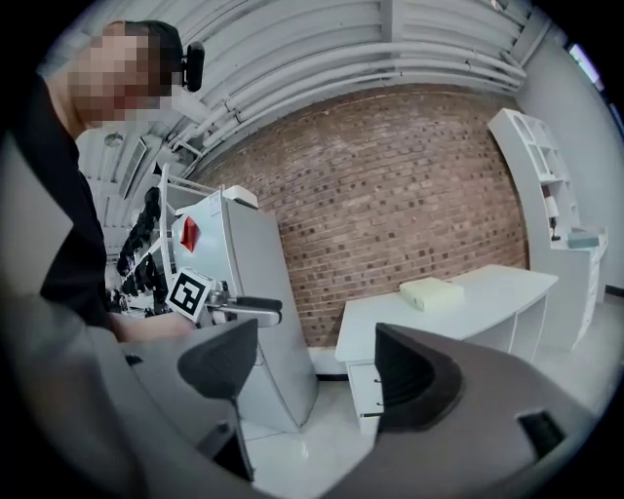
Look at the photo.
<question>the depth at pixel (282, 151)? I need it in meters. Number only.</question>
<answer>1.144</answer>
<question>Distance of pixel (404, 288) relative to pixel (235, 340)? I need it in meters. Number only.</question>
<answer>0.979</answer>
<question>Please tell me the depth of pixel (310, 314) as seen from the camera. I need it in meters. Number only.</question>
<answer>1.124</answer>
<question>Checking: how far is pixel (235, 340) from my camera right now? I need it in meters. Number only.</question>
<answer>0.066</answer>
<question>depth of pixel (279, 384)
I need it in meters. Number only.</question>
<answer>0.618</answer>
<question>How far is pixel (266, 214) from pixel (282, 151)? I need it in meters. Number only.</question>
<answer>0.654</answer>
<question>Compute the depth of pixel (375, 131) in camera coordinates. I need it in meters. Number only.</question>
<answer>0.928</answer>
